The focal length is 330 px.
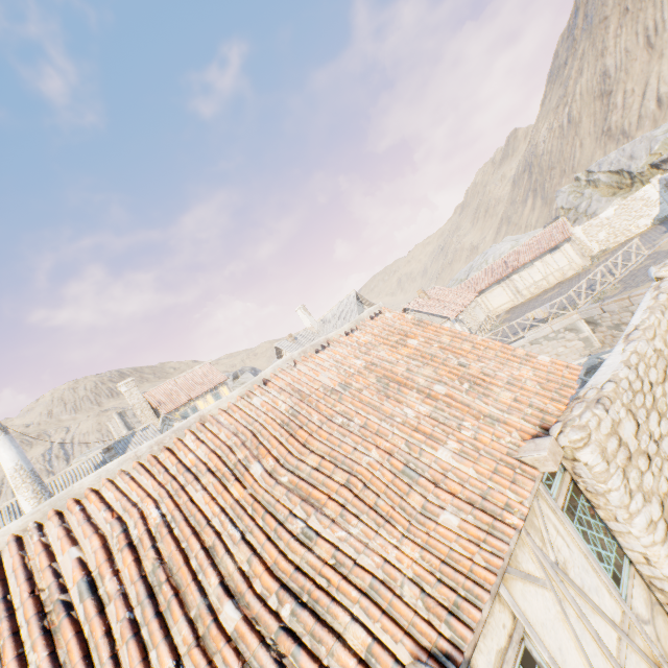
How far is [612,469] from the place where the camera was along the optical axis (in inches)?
169

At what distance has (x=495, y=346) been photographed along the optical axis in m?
6.58

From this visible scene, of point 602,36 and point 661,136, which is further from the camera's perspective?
point 602,36

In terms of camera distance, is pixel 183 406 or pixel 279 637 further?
pixel 183 406

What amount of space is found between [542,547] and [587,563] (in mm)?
853

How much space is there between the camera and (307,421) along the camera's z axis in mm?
5035

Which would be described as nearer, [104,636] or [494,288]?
[104,636]

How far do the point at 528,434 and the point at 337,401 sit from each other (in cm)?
277

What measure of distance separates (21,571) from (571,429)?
6474 millimetres

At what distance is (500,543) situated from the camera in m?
3.41

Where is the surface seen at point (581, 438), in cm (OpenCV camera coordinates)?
(317, 134, 428)

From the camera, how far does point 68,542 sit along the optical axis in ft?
11.9

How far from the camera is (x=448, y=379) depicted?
5832mm

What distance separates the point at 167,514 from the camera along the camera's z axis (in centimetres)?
391

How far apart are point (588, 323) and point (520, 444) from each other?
723 inches

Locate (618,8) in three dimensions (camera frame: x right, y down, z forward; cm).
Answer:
(4620, -5281, 5425)

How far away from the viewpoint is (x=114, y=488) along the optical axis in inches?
164

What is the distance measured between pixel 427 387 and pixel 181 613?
4.30 metres

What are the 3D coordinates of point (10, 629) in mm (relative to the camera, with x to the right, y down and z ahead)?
(-2886, 2644, 2984)

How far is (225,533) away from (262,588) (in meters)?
0.73

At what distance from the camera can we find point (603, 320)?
1775 cm

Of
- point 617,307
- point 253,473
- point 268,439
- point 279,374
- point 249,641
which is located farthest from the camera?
point 617,307

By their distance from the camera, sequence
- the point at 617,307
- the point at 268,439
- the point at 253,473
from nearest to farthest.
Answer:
the point at 253,473
the point at 268,439
the point at 617,307
